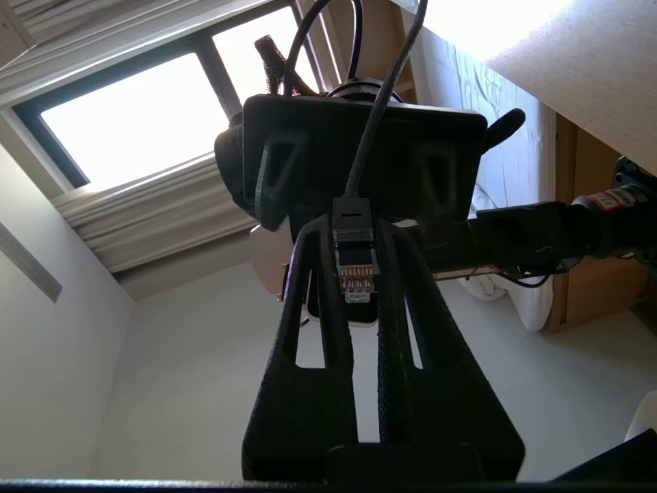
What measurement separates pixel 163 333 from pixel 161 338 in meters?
0.052

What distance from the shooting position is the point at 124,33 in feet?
8.122

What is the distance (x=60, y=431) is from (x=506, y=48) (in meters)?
2.728

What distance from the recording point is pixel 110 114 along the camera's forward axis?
9.274 feet

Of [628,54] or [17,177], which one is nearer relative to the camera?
[628,54]

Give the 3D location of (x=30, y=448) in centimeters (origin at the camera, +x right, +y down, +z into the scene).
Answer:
(-147.8, 100.3, 214.2)

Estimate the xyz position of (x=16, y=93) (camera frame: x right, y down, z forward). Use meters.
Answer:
(-1.842, -0.901, 2.556)

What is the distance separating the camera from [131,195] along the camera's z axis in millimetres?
3010

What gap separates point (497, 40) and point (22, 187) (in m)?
2.945

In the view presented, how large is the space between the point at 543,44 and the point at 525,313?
6.539 ft

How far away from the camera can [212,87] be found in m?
2.812

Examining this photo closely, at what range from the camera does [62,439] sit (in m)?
2.354

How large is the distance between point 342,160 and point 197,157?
295.2 centimetres

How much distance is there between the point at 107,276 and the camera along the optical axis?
325.8 cm

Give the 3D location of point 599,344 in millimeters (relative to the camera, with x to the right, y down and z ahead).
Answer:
(1320, 477, 2186)

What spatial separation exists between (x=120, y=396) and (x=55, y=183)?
1.482m

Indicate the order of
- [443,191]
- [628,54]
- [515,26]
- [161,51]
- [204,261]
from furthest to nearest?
[204,261]
[161,51]
[515,26]
[628,54]
[443,191]

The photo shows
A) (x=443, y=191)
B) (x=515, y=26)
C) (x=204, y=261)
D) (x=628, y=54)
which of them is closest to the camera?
(x=443, y=191)

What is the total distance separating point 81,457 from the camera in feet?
8.002

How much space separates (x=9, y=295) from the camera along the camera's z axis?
2333 mm

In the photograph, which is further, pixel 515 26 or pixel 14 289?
pixel 14 289

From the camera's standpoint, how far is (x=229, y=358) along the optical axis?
277.0 cm
